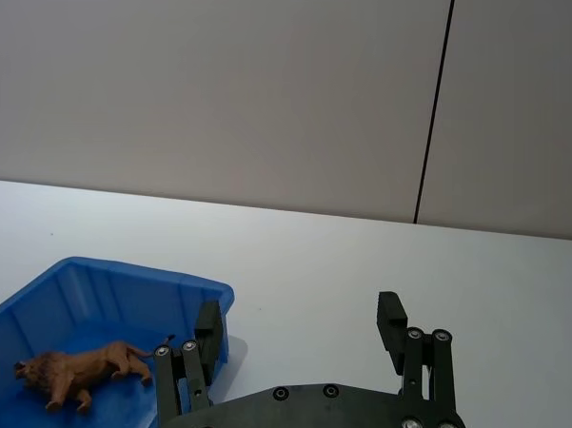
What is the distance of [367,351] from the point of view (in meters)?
0.354

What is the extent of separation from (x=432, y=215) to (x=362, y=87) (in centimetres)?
21.0

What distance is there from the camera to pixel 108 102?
57.3 centimetres

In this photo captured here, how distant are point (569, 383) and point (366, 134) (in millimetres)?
344

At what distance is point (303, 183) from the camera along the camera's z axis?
0.568 meters

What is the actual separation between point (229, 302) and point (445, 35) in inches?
15.27

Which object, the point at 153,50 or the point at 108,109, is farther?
the point at 108,109

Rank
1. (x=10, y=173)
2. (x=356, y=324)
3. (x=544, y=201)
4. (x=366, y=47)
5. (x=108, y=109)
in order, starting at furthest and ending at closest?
(x=10, y=173) → (x=108, y=109) → (x=544, y=201) → (x=366, y=47) → (x=356, y=324)

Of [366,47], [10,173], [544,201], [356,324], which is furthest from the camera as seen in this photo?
[10,173]

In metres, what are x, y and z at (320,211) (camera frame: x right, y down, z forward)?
(0.053, -0.004, 0.583)

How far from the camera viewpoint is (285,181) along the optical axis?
573 millimetres

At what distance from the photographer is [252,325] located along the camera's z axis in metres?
0.385

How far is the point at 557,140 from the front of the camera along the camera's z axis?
0.454 m

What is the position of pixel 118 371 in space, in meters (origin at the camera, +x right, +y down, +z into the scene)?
(-0.137, 0.129, 0.306)

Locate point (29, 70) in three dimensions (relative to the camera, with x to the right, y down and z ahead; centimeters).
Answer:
(-39.3, -21.9, 57.0)

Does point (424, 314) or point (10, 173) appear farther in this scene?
point (10, 173)

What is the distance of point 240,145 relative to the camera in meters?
0.562

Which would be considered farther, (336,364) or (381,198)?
(381,198)

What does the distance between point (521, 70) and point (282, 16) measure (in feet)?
0.953

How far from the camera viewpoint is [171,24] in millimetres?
497

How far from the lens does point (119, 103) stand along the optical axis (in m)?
0.569

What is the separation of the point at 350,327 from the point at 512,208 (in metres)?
0.305

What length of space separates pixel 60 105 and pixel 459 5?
22.94 inches
